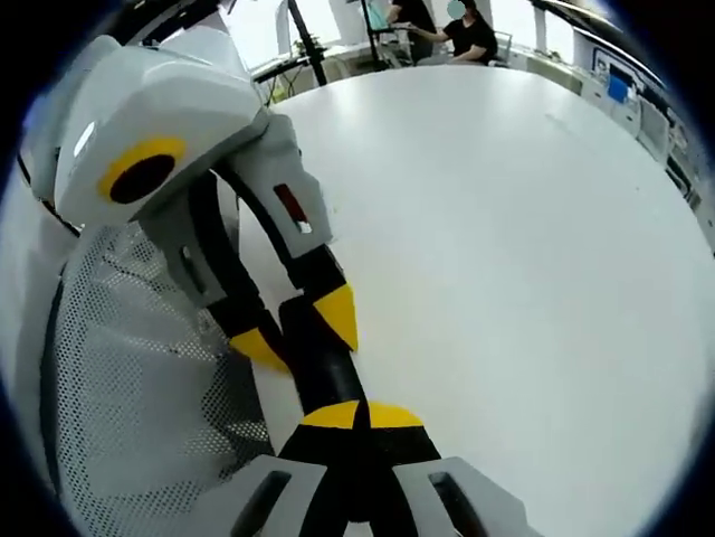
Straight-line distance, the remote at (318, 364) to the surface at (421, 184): 0.182 m.
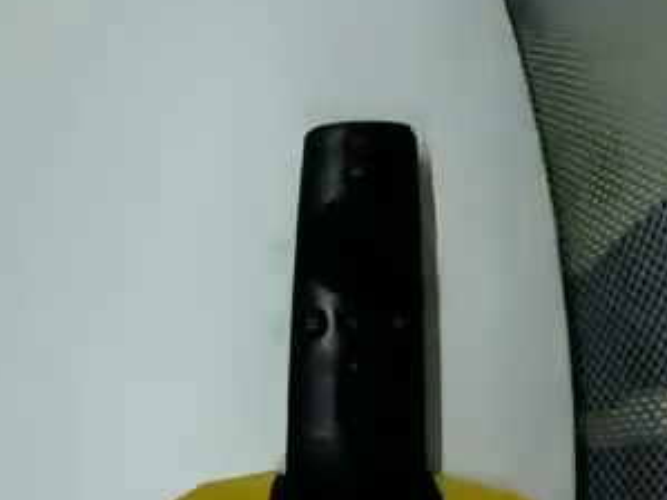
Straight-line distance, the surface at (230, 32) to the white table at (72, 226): 0.111 m.
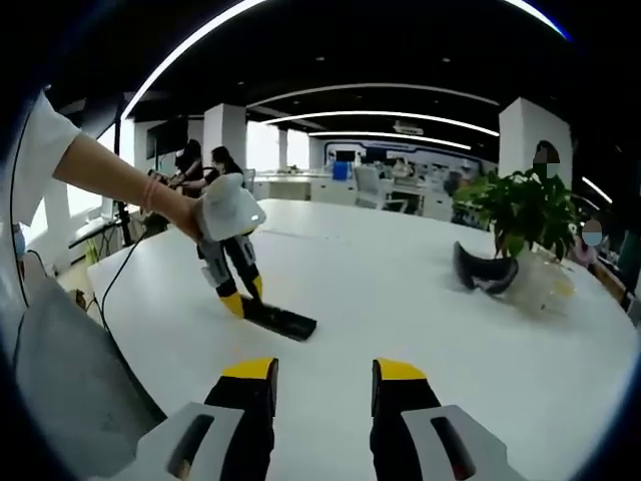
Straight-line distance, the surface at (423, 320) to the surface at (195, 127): 4.571 m.
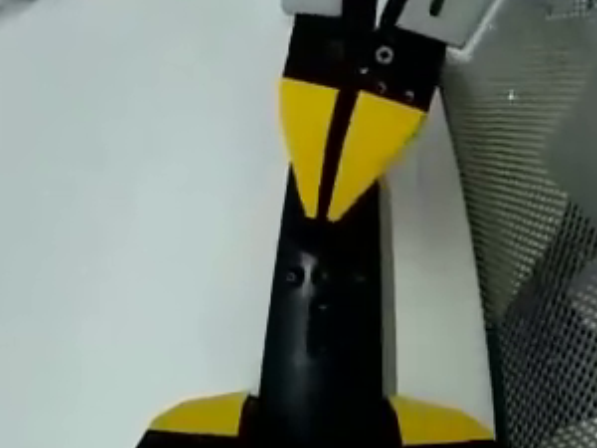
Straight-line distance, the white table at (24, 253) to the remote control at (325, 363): 0.152 m.
